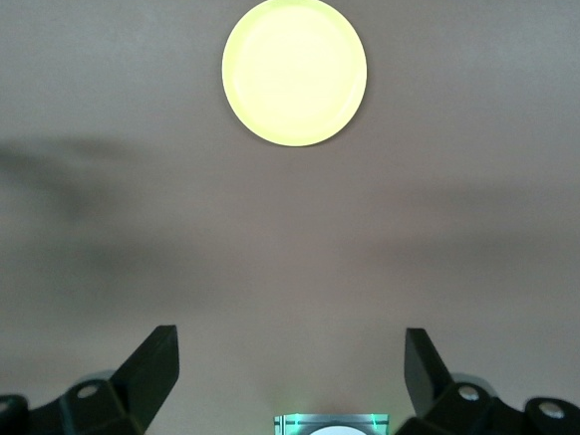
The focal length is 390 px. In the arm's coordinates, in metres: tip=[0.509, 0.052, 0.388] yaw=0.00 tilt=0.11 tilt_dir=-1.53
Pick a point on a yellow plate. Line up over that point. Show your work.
Yellow plate: at (293, 66)
Going straight down, the gripper lands at: (309, 177)
Error right in the picture ≈ -0.018 m
Error up in the picture ≈ 0.149 m
Picture right, in the arm's axes = (cos(yaw), sin(yaw)) = (cos(0.00), sin(0.00)) = (1.000, 0.000)
Picture up, in the arm's axes = (-sin(yaw), cos(yaw)) = (0.000, 1.000)
Move = error right × picture right + error up × picture up = -0.018 × (1.000, 0.000) + 0.149 × (0.000, 1.000) = (-0.018, 0.149) m
New position = tip + move = (0.509, 0.052) + (-0.018, 0.149) = (0.491, 0.201) m
Length of the move = √((-0.018)² + 0.149²) = 0.150 m
Lined up already (within 0.02 m)? 0.150 ≥ 0.02, so no
